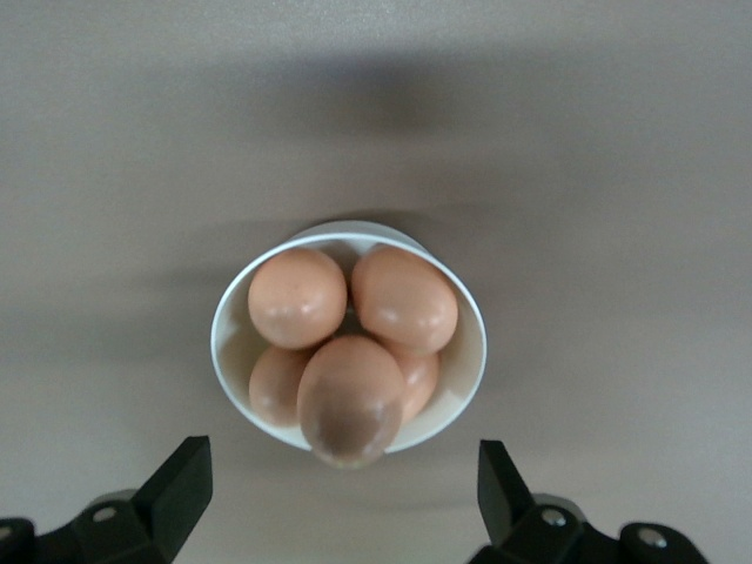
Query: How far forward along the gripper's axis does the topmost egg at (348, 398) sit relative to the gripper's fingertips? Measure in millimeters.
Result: 17
